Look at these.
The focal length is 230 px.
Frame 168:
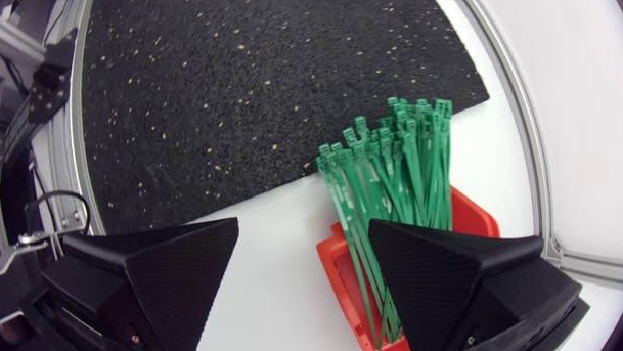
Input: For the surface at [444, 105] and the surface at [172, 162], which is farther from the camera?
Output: The surface at [172, 162]
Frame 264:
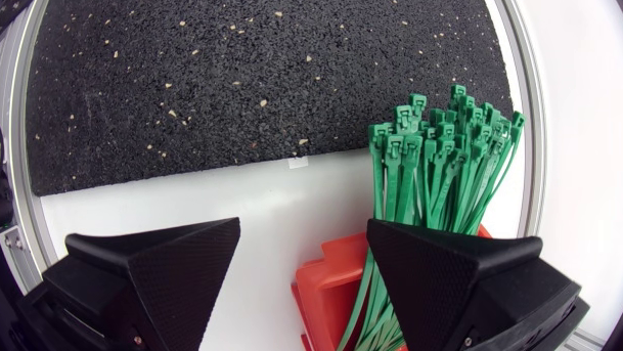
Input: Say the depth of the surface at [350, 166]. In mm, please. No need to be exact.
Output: 182 mm
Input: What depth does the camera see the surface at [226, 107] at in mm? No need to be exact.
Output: 144 mm
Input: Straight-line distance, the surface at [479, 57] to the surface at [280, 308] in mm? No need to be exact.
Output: 351 mm
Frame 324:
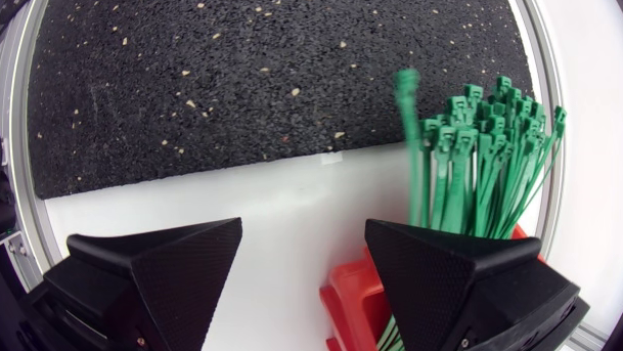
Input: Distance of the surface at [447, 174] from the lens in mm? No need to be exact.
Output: 90 mm
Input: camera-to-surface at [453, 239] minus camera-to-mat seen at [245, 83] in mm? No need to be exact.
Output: -63 mm
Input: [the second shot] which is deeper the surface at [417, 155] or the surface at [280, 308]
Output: The surface at [280, 308]
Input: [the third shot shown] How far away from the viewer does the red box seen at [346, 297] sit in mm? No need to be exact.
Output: 98 mm
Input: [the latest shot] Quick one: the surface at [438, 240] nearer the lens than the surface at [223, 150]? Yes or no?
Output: Yes
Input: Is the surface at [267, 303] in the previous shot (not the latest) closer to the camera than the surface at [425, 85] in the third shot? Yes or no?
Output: No
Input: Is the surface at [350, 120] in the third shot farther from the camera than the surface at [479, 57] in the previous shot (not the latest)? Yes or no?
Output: No
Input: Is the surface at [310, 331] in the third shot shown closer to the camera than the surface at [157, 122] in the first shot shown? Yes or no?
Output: Yes
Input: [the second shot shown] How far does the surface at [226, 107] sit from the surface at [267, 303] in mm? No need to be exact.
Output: 166 mm
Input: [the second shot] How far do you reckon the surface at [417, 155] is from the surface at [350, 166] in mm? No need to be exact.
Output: 82 mm
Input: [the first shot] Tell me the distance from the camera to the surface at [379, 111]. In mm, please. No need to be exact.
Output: 250 mm
